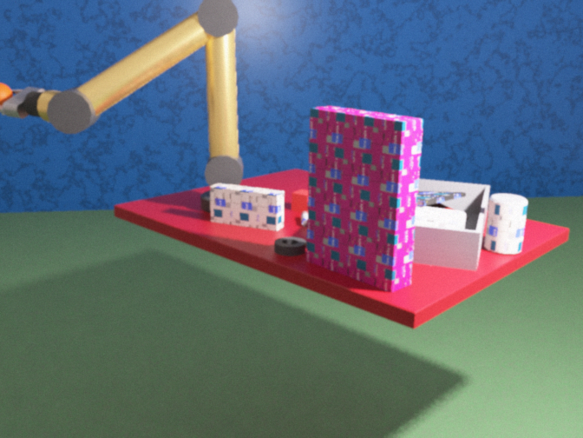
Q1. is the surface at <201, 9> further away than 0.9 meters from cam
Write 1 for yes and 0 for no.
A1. 1

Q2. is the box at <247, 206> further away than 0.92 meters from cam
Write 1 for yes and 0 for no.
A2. 1

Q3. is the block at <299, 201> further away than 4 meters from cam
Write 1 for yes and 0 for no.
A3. 0

